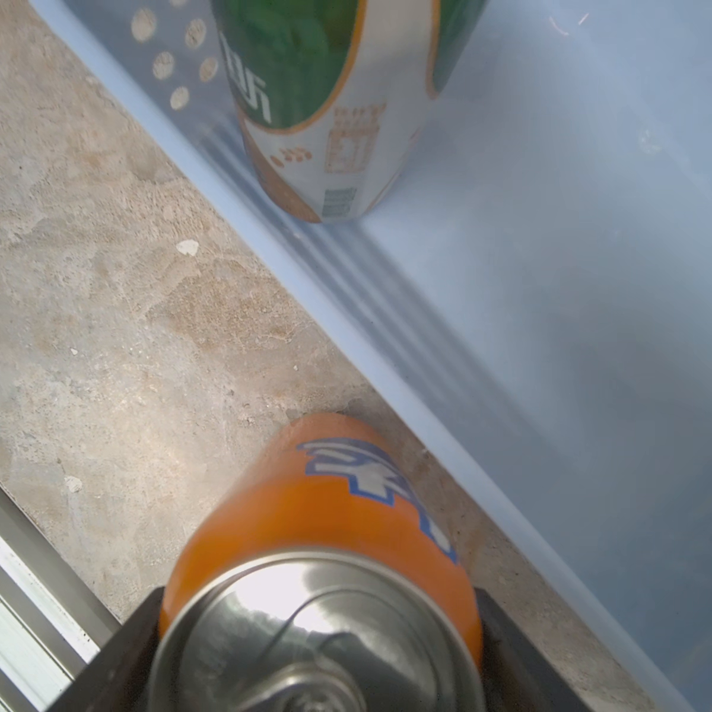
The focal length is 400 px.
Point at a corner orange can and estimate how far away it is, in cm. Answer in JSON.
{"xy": [322, 612], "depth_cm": 6.7}
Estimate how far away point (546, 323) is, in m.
0.174
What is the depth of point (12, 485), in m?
0.183
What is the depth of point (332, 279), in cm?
17.5
